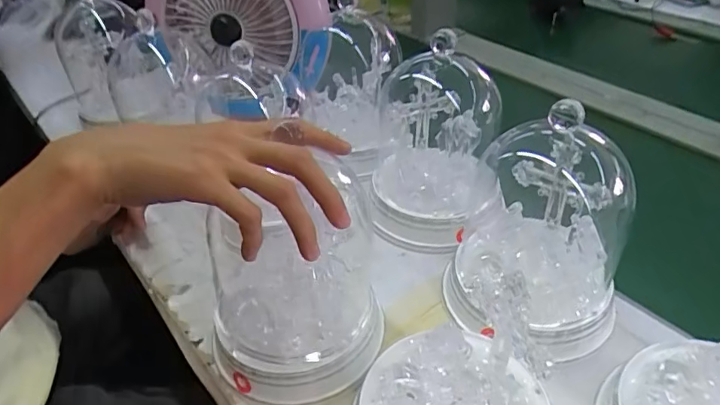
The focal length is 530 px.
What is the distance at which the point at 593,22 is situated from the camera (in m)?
1.043

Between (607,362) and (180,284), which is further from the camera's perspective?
(180,284)

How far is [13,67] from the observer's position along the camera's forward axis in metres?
1.163

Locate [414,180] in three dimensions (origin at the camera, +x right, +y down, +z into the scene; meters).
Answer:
(0.063, -0.025, 0.607)

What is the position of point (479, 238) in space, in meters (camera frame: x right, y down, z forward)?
(0.114, 0.034, 0.509)

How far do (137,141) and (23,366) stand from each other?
0.427 meters

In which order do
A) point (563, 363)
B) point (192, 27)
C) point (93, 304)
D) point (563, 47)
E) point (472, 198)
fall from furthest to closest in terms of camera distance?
point (563, 47) → point (93, 304) → point (192, 27) → point (472, 198) → point (563, 363)

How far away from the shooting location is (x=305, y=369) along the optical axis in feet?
1.355

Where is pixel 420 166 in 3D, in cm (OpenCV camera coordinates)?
(6.9, -4.1, 60.1)

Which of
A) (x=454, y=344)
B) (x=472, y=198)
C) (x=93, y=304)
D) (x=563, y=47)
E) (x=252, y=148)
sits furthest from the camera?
(x=563, y=47)

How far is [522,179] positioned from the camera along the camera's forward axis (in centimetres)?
46.7

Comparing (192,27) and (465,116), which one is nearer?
(465,116)

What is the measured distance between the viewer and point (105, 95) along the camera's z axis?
0.742 m

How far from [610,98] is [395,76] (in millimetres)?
392

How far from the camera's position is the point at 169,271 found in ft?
1.856

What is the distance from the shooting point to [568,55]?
1095 mm

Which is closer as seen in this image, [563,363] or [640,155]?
[563,363]

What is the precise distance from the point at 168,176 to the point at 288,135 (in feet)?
0.290

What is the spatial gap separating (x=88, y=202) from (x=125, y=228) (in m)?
0.287

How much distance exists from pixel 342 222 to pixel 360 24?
1.230ft

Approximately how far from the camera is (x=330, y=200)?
0.338 metres

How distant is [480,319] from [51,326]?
1.794ft

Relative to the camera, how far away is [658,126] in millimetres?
726
